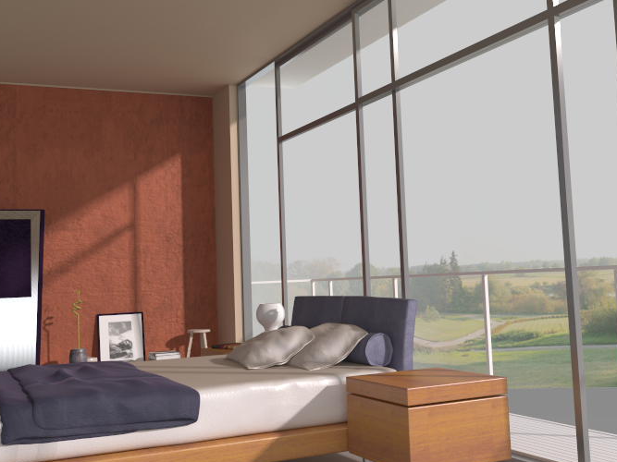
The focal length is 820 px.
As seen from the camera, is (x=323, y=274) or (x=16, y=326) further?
(x=323, y=274)

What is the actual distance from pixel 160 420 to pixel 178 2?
3331 mm

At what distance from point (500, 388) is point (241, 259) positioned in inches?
192

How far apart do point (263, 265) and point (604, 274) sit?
10412 mm

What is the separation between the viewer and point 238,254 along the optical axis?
853cm

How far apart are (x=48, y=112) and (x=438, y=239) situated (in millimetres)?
17695

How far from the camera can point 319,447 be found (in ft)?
14.0

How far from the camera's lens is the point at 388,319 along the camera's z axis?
4863 millimetres

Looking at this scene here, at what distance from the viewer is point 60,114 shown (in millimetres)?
8482

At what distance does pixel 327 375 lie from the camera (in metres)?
4.40

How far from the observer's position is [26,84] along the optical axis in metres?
8.36

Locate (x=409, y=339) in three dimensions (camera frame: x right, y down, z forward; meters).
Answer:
(0.58, 0.62, 4.68)

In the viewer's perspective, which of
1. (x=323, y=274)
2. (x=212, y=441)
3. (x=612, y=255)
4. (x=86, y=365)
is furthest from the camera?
(x=323, y=274)

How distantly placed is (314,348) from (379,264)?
20.5m

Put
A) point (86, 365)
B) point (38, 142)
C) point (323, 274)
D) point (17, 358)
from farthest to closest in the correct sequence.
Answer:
point (323, 274), point (38, 142), point (17, 358), point (86, 365)

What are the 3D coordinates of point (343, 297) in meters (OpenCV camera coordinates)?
(0.24, 0.44, 5.47)

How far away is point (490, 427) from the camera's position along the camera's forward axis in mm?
3902

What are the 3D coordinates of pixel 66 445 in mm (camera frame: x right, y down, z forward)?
(-1090, 968, 3826)

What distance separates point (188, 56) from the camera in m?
7.53

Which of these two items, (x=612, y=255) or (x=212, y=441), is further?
(x=612, y=255)

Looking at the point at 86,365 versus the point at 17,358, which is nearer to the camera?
the point at 86,365

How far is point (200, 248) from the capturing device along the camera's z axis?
29.4 ft

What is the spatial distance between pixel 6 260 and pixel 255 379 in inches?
169
